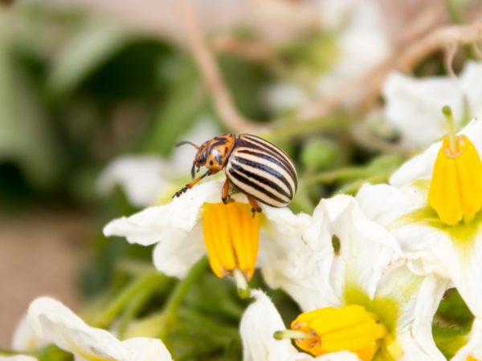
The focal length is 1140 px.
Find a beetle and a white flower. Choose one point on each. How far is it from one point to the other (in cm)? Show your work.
Beetle: at (247, 168), depth ≈ 9.7 cm
White flower: at (194, 228), depth ≈ 10.1 cm
Difference across the image ≈ 0.7 cm
Depth difference = 10.1 − 9.7 = 0.4 cm
Distance = √(difference across the image² + depth difference²) = √(0.7² + 0.4²) = 0.8 cm
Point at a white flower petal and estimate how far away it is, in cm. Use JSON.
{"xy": [166, 217], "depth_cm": 9.7}
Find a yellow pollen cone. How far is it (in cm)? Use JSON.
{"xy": [230, 237], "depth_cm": 9.8}
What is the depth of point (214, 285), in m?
0.120
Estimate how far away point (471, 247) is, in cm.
9.6
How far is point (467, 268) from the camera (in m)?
0.094
